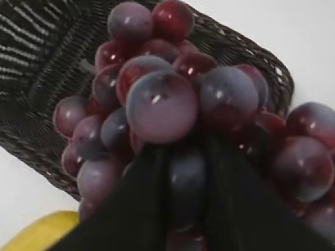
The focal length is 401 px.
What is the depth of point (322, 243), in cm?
6.7
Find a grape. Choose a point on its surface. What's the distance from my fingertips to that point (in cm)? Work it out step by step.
Where the fingertips would meet: at (188, 163), depth: about 12.1 cm
Grape: at (174, 94), depth: about 10.5 cm
Forward = object depth - fingertip depth = 10.5 - 12.1 = -1.6 cm
Right of the fingertips: about -0.3 cm
Down from the fingertips: about -2.1 cm
Total distance = sqrt(forward^2 + right^2 + down^2) = sqrt((-1.6)^2 + (-0.3)^2 + (-2.1)^2) = 2.7 cm
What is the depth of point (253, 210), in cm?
7.7
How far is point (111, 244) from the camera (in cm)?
6.7
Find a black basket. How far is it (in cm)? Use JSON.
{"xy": [18, 61], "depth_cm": 46.5}
